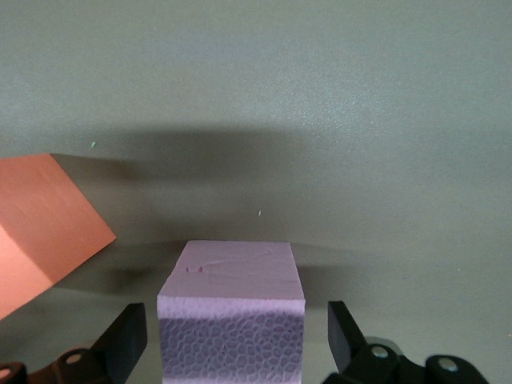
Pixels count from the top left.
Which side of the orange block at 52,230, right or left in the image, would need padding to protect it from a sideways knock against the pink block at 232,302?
right
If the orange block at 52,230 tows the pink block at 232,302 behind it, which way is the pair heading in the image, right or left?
left
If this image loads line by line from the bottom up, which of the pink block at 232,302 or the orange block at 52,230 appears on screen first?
the pink block
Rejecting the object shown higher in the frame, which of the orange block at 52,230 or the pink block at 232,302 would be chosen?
the pink block
